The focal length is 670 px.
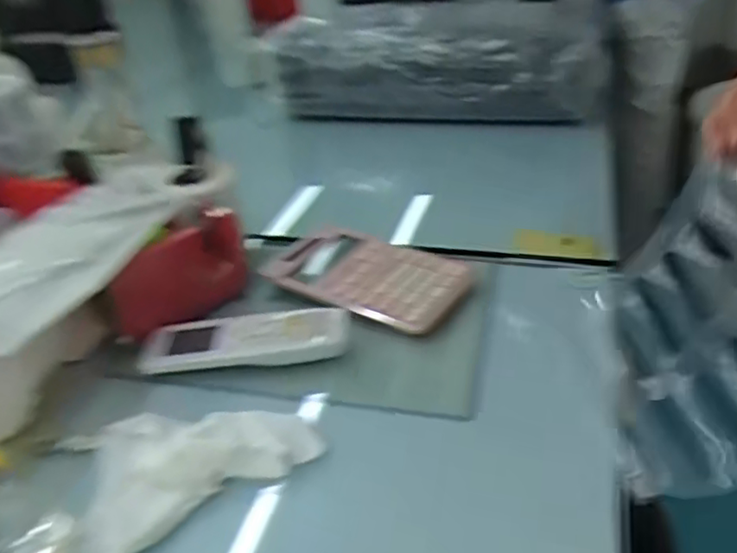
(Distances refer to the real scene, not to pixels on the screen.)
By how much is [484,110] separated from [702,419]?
0.610 meters

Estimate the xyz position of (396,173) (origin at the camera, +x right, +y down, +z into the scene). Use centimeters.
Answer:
(4.6, -17.2, 110.7)

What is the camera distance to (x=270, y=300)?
59.8 cm

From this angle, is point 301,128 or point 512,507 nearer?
point 512,507

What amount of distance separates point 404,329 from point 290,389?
0.104 metres

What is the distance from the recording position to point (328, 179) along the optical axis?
1.181 meters

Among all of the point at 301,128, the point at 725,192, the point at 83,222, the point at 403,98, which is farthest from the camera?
the point at 301,128

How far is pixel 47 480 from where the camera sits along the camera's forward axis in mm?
450

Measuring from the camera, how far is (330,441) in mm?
484

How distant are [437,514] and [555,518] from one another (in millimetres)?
85

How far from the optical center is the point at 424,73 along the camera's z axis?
3.184 ft

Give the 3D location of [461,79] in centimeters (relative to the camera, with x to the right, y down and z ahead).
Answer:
(13.2, -27.9, 94.3)

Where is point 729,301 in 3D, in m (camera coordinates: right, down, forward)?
(0.232, 0.016, 0.428)

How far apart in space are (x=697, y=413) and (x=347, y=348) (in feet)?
0.810

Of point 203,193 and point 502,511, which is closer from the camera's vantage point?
point 502,511

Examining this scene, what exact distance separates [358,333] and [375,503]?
131 millimetres

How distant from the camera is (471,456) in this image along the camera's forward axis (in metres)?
0.481

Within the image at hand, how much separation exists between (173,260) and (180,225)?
1.20 inches

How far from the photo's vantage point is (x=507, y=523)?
49.0 cm

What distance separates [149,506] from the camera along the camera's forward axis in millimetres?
414

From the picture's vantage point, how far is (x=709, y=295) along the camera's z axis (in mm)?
442

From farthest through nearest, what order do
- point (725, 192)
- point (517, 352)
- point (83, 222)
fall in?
point (83, 222) → point (517, 352) → point (725, 192)

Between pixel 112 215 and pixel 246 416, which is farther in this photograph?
pixel 112 215
